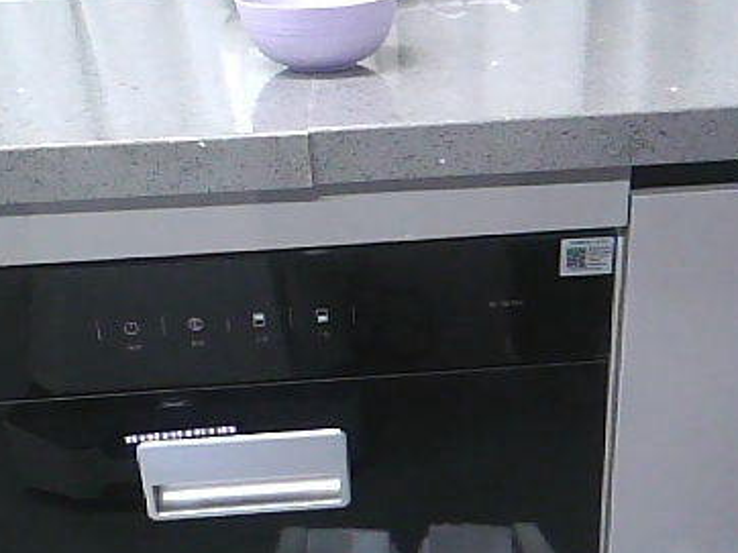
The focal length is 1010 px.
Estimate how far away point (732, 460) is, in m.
0.840
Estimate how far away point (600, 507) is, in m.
0.852
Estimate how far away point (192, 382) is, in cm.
77.8
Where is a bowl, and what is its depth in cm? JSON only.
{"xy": [314, 27], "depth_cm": 78.2}
